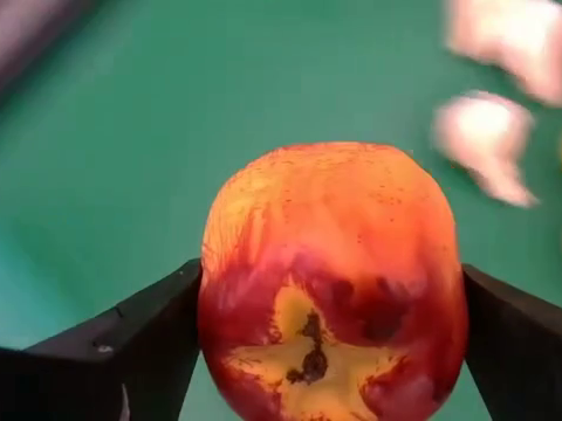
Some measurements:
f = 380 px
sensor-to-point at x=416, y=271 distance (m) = 0.073
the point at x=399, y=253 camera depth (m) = 0.073
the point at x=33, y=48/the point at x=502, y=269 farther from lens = point at x=33, y=48
